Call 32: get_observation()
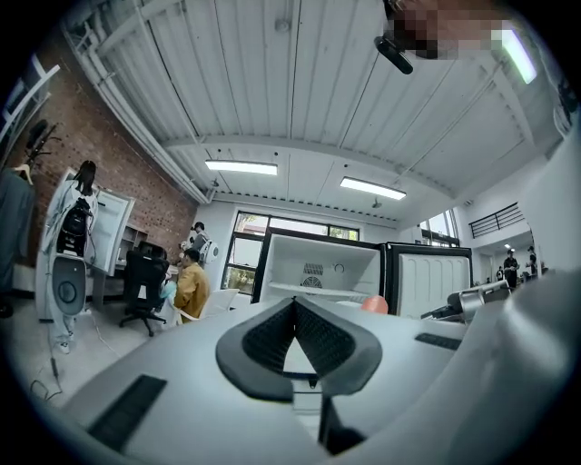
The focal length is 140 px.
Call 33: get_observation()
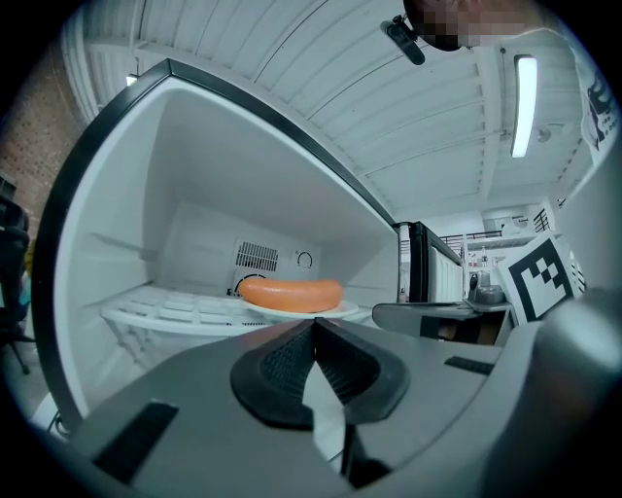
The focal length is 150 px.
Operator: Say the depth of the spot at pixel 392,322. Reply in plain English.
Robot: Looks like 0.4 ft.
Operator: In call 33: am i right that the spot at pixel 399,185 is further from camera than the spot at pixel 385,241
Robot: Yep
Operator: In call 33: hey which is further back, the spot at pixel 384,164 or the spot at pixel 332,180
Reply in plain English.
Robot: The spot at pixel 384,164 is further.
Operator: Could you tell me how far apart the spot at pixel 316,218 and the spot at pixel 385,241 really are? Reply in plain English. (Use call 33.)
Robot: Roughly 0.5 ft in a straight line.
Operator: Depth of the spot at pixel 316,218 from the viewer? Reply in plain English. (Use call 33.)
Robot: Estimated at 0.8 ft.
